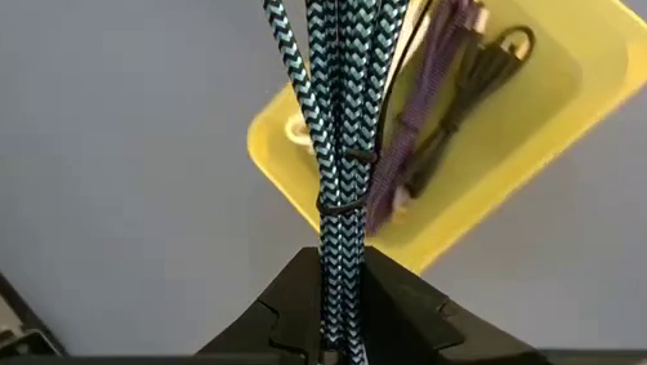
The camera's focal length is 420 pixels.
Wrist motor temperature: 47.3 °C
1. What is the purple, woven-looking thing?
A bundled purple braided cable
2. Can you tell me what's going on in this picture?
A gripper is holding a bundled braided cable above a yellow container with more cables in it, on a plain grey surface.
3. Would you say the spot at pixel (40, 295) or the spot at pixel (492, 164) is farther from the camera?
The spot at pixel (40, 295).
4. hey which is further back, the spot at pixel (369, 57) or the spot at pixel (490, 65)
The spot at pixel (490, 65).
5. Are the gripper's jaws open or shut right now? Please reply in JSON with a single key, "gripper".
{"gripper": "closed"}
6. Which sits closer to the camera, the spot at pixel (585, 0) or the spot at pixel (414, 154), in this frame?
The spot at pixel (585, 0).
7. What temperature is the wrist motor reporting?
47.3 °C
